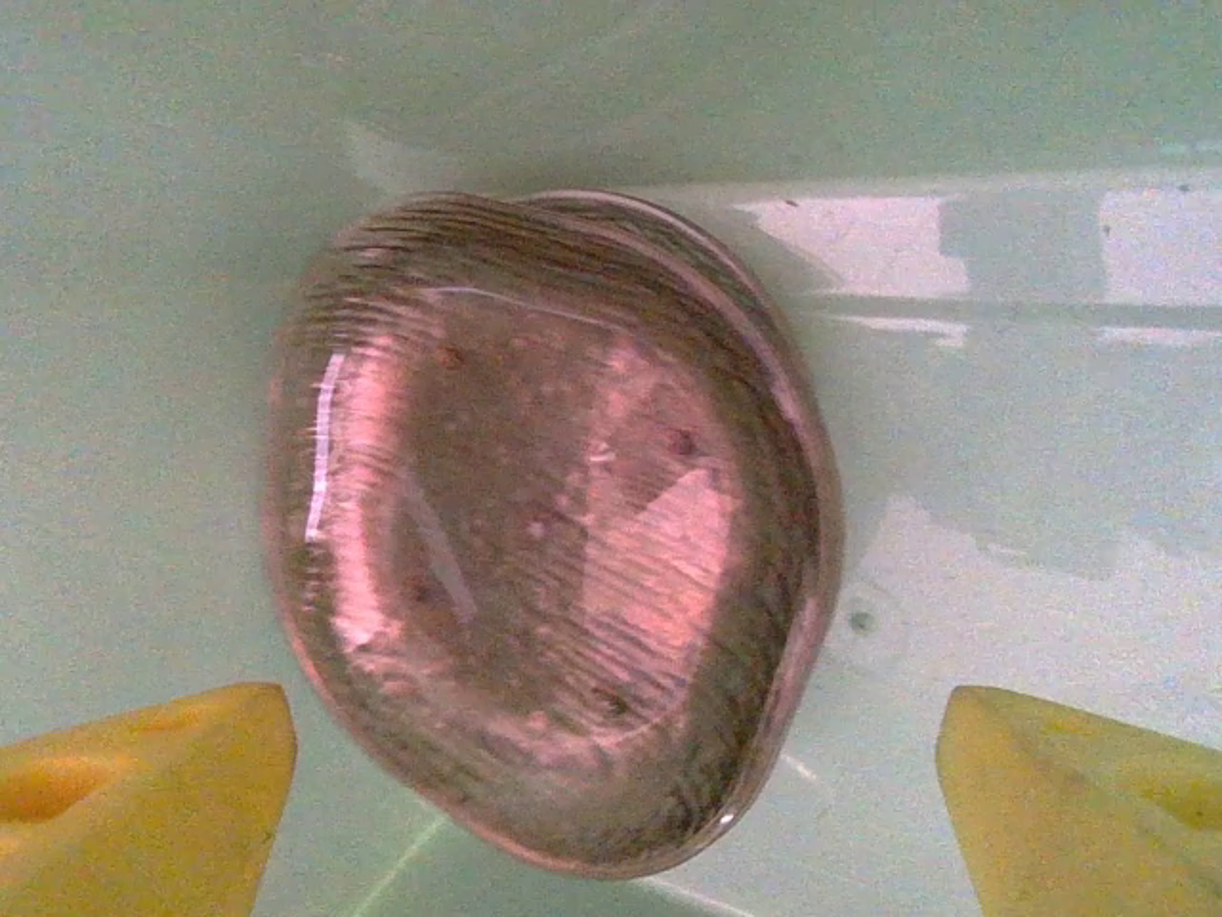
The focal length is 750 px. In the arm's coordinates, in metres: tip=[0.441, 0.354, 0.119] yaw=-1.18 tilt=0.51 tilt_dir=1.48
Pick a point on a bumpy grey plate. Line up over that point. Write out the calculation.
Bumpy grey plate: at (554, 501)
Going straight down, the gripper lands at: (755, 567)
Offset right in the image ≈ -0.047 m
Offset up in the image ≈ 0.006 m
Image right, in the arm's axes = (cos(yaw), sin(yaw)) = (cos(-1.18), sin(-1.18)) = (0.381, -0.925)
Image up, in the arm's axes = (-sin(yaw), cos(yaw)) = (0.925, 0.381)
Move = offset right · image right + offset up · image up = -0.047 · (0.381, -0.925) + 0.006 · (0.925, 0.381) = (-0.012, 0.046) m
Target = tip + move = (0.441, 0.354) + (-0.012, 0.046) = (0.429, 0.400) m
Distance to move = √((-0.012)² + 0.046²) = 0.048 m
Lined up before moving (within 0.02 m)? 0.048 ≥ 0.02, so no
